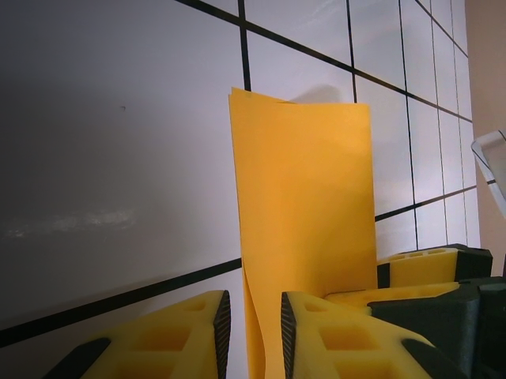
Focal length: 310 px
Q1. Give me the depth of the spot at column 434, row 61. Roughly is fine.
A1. 35 cm

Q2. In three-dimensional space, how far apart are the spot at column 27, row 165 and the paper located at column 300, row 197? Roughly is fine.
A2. 11 cm

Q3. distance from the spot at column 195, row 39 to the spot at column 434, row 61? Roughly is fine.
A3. 34 cm

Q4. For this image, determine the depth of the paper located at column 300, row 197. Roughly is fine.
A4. 16 cm

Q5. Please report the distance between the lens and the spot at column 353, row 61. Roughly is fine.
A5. 20 cm

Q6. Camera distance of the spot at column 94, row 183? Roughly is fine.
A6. 9 cm

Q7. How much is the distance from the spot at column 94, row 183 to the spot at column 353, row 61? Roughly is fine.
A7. 18 cm

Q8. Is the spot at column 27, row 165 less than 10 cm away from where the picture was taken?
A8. yes

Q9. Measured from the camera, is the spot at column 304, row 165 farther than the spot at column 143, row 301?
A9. yes

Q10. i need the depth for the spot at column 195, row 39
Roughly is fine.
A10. 11 cm

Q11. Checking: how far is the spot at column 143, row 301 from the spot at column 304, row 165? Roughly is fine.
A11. 10 cm

